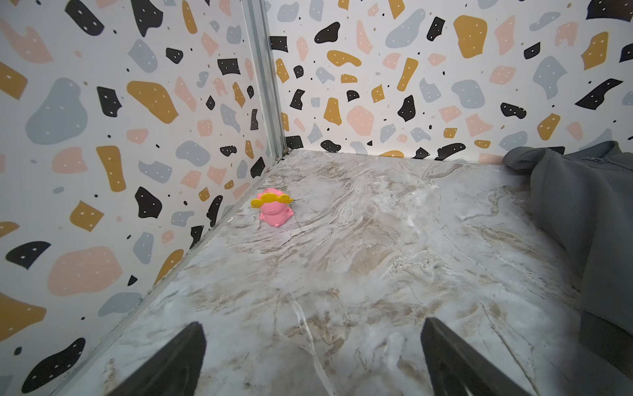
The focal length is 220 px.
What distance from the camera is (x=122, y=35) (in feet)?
0.833

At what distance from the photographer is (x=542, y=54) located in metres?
0.338

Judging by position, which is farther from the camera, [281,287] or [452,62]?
[452,62]

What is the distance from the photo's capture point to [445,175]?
15.19 inches

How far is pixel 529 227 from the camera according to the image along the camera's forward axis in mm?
275

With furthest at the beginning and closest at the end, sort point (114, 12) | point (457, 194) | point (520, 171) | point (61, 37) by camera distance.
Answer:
point (520, 171)
point (457, 194)
point (114, 12)
point (61, 37)

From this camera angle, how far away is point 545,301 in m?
0.206

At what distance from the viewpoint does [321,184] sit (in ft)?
1.303

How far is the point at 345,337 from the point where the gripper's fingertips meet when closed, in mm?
122

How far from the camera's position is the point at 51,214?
8.52 inches

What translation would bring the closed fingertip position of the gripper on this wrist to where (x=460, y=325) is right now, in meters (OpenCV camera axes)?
(0.133, 0.046, 0.103)

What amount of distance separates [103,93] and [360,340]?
0.359 metres

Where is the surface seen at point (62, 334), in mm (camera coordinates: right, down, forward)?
(-262, 122, 231)

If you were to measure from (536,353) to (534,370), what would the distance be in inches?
0.56

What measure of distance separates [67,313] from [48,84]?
8.42 inches

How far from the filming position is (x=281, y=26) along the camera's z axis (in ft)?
1.409

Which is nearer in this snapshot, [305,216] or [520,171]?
[305,216]

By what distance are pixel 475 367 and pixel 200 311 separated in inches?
9.40

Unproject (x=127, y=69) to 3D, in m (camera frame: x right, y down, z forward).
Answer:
(-0.218, -0.154, 0.263)

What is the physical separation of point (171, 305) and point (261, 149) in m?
0.366

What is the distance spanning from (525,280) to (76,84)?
0.490 m

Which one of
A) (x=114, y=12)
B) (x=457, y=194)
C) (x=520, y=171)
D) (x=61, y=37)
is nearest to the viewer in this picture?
(x=61, y=37)

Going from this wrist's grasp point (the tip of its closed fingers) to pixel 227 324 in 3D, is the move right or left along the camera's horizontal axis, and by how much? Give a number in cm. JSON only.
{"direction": "left", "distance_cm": 8.2}

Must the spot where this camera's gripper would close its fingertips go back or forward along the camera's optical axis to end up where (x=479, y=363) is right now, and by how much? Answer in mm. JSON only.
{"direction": "back", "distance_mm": 26}

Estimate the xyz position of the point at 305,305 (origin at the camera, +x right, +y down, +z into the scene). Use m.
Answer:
(-0.007, 0.092, 0.225)

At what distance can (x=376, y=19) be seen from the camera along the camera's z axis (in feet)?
1.240

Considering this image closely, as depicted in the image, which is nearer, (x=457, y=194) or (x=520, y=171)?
(x=457, y=194)
